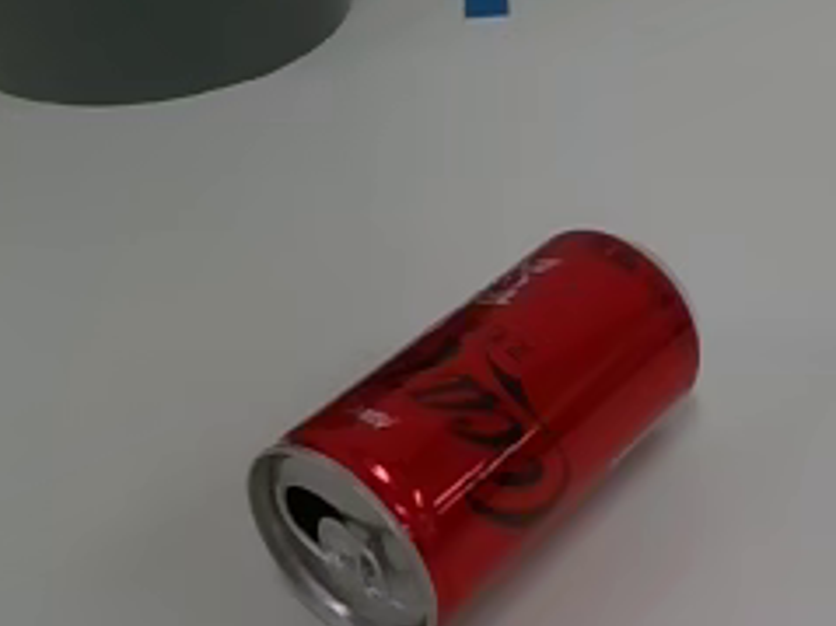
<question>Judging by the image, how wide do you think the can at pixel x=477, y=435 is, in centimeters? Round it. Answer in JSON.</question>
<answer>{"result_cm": 5}</answer>
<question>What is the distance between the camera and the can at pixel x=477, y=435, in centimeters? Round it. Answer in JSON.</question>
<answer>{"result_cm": 28}</answer>
